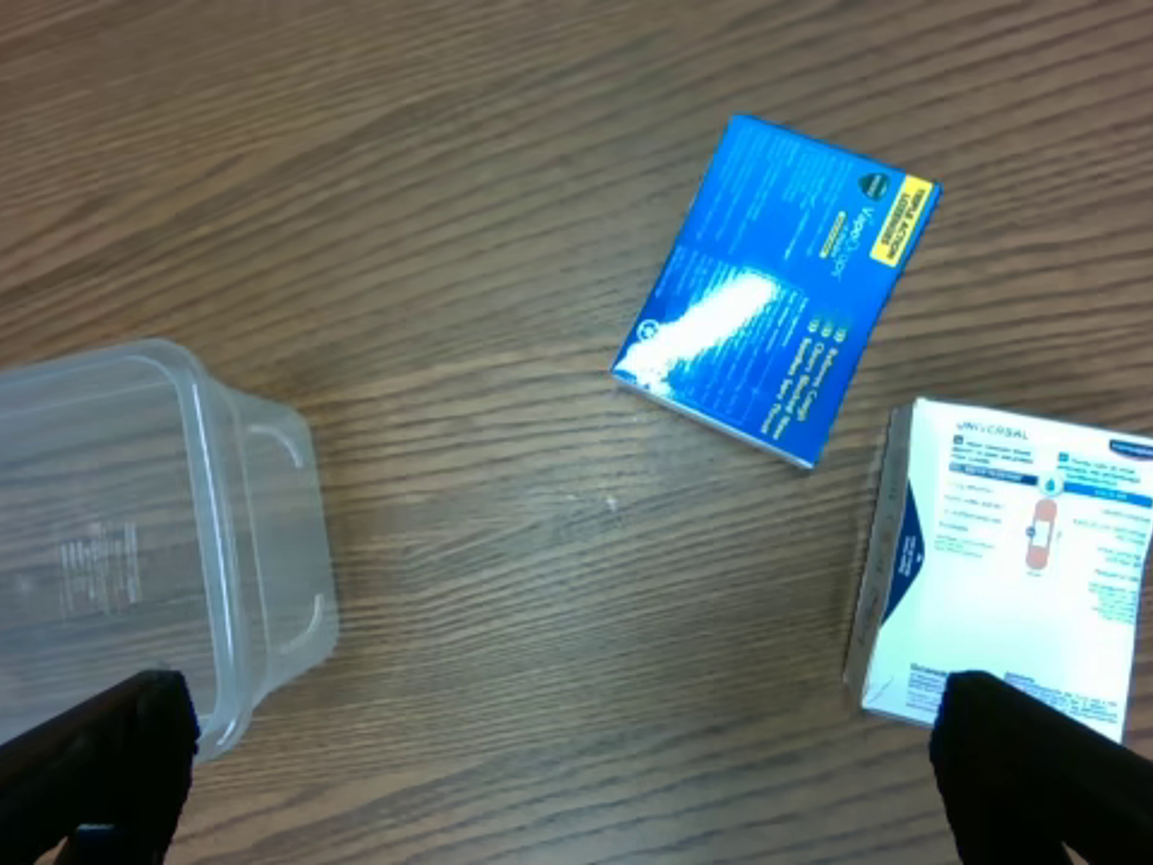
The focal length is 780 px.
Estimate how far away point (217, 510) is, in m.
0.240
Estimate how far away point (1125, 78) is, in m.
0.300
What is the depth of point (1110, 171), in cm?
29.8
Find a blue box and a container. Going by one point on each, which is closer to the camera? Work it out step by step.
Blue box: pixel (808, 217), depth ≈ 28.6 cm
Container: pixel (66, 503), depth ≈ 35.7 cm
Depths: 28.6 < 35.7
Closer to the camera: blue box
